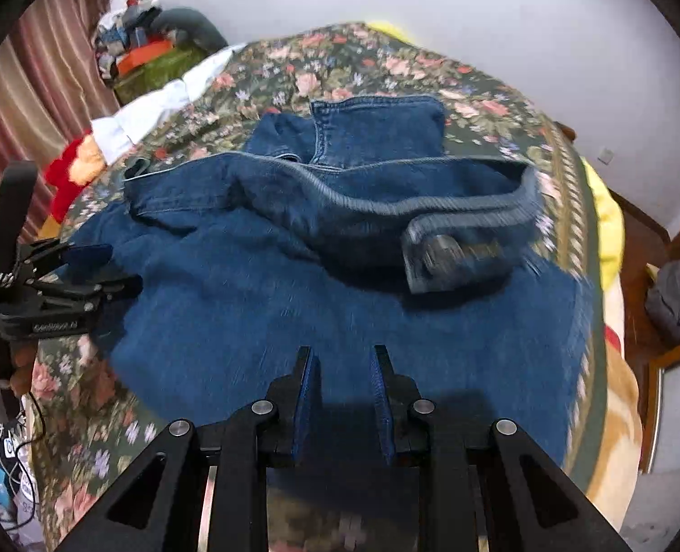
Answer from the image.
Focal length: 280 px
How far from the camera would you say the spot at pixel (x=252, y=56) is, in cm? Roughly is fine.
About 47 cm.
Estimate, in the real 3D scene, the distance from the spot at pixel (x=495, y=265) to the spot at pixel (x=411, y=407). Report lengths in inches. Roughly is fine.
~3 in
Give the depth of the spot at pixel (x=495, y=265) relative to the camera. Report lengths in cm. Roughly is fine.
12 cm from the camera.
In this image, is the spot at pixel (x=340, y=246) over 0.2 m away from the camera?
no
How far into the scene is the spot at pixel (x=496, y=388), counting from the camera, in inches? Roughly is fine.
Estimated at 4 in.
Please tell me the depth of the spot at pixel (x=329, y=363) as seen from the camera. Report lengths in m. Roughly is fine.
0.14 m from the camera.
